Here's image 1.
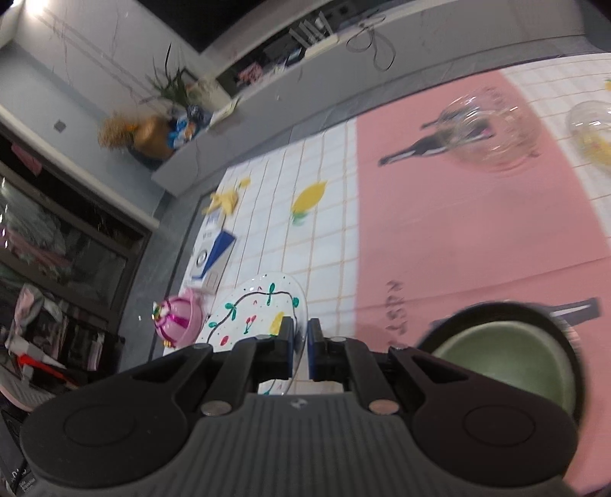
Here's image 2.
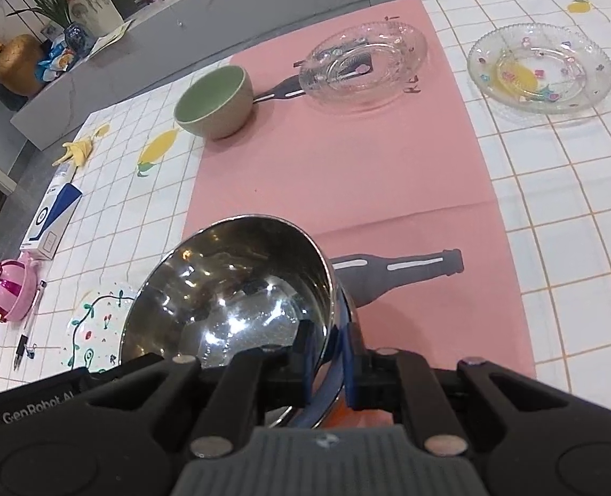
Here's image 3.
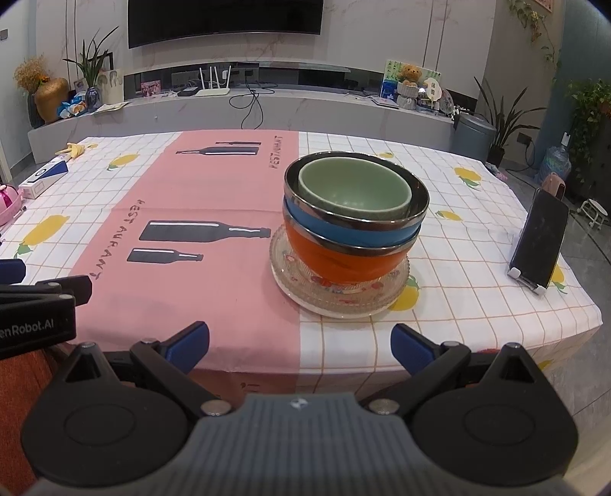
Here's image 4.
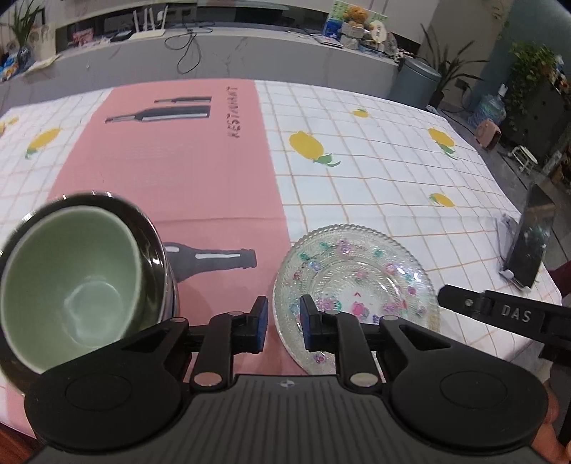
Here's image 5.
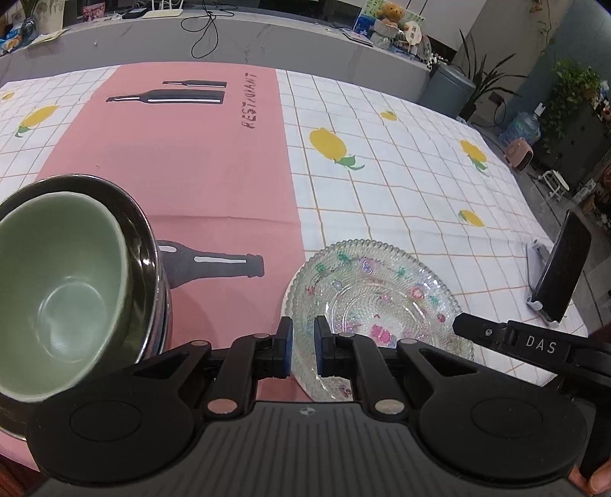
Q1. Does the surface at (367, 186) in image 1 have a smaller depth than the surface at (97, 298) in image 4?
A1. Nope

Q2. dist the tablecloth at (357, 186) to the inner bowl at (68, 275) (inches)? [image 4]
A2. 12.3

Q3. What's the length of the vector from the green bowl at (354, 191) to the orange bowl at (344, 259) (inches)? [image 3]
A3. 3.1

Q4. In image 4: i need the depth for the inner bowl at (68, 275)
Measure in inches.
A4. 5.1

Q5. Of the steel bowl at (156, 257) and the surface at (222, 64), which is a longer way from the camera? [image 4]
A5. surface at (222, 64)

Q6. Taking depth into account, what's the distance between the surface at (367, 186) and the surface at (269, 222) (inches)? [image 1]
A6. 7.1

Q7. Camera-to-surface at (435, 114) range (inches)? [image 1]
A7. 14.3

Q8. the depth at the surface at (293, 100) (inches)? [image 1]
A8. 53.8

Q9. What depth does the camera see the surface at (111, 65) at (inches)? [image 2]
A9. 60.2

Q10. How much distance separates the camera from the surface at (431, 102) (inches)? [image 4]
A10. 57.8

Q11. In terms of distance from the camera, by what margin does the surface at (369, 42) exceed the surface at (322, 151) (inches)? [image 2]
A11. 2.4

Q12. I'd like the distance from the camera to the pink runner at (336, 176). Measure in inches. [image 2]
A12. 13.6

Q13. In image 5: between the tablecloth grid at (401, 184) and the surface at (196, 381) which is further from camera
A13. tablecloth grid at (401, 184)

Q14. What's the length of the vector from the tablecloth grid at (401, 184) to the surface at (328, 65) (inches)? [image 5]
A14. 49.9

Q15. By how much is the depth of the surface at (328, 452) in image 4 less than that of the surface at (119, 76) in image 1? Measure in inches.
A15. 54.4

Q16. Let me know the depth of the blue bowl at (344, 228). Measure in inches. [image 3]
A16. 7.9

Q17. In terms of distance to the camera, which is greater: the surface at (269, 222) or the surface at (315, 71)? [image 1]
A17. surface at (315, 71)

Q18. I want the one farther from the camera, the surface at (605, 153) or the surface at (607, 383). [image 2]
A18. surface at (605, 153)

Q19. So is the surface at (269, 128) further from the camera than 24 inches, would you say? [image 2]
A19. Nope

